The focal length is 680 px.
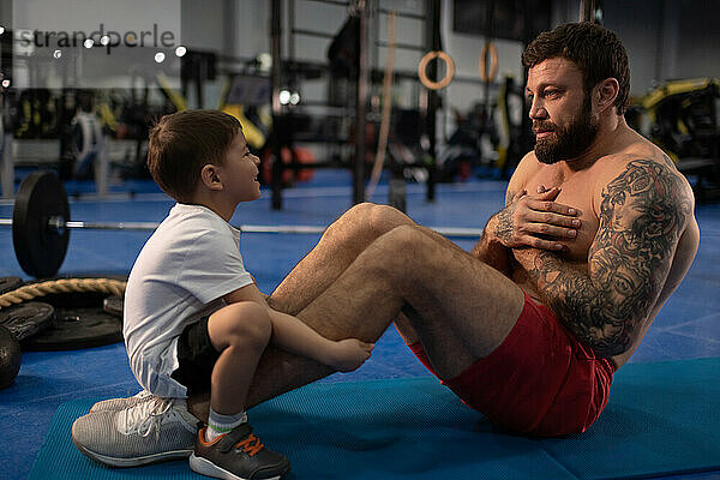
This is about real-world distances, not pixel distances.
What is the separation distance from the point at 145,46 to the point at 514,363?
16.6 ft

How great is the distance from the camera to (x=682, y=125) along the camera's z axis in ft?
22.2

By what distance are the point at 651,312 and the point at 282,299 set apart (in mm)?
738

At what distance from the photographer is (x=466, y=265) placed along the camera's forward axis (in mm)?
1226

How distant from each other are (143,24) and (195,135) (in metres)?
4.08

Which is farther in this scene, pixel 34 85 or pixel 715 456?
pixel 34 85

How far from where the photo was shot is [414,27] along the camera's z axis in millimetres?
11688

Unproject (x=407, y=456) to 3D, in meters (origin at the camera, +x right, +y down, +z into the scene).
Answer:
(0.09, 0.42, 1.33)

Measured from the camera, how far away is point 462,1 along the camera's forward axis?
1018cm

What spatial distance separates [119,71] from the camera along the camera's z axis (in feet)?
22.1

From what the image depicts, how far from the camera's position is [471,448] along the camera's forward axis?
137cm

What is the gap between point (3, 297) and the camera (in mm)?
2176

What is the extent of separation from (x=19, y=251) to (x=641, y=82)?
23.7 ft

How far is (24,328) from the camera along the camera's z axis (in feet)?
6.65

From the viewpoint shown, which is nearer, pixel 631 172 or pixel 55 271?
pixel 631 172

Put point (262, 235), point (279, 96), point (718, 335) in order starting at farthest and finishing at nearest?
1. point (279, 96)
2. point (262, 235)
3. point (718, 335)

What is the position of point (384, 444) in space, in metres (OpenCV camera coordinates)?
(0.05, 0.42, 1.38)

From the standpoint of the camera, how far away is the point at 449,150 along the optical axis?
9.05 m

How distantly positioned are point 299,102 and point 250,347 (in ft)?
21.1

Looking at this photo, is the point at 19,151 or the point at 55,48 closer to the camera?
the point at 55,48

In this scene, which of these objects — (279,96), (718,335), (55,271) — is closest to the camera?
(718,335)

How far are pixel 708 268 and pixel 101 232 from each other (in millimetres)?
3752

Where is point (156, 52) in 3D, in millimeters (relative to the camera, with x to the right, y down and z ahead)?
(-1898, -1753, 6352)
